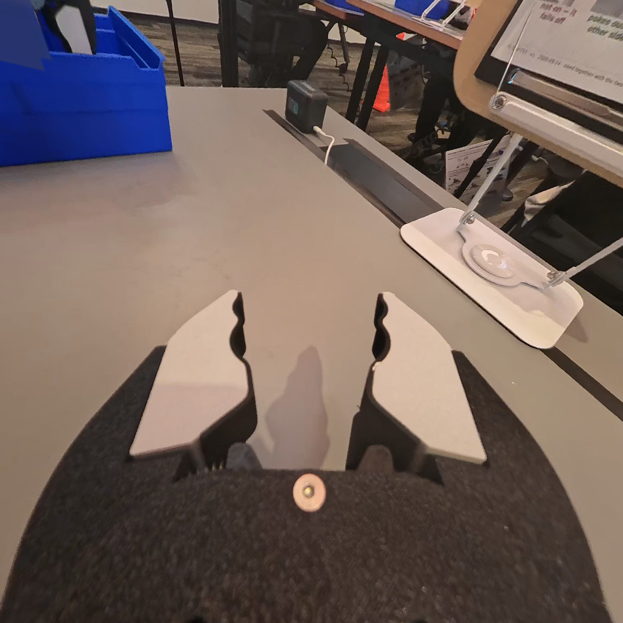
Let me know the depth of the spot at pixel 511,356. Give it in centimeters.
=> Estimated at 27 cm.
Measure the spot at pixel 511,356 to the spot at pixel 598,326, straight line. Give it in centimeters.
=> The distance is about 17 cm.
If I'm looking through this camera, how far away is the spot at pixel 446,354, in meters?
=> It's 0.09 m away.
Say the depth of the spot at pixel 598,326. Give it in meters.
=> Depth: 0.33 m.
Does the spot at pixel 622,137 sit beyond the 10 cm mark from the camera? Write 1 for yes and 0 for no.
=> 1
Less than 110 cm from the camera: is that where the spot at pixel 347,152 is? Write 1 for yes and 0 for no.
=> 1
